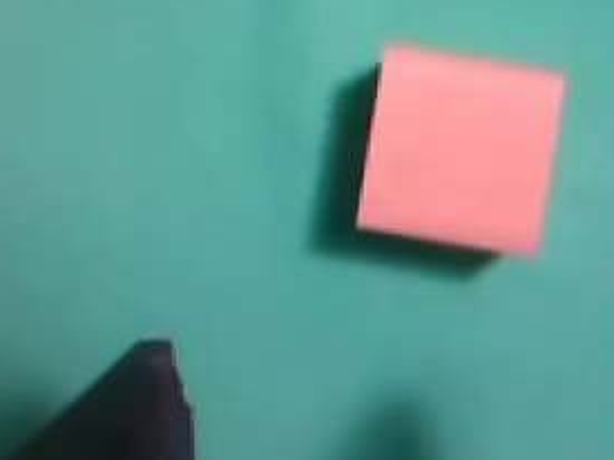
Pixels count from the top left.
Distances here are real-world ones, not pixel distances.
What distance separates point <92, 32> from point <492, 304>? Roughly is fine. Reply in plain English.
Between point <92, 32> and point <492, 304>, the distance is 88 mm.
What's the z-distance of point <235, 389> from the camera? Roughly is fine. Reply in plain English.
Looking through the camera, point <235, 389> is about 207 mm away.
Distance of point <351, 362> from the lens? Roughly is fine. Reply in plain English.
The depth of point <351, 362> is 204 mm.
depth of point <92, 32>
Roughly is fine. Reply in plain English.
The z-distance from the camera to point <92, 32> is 203 mm.
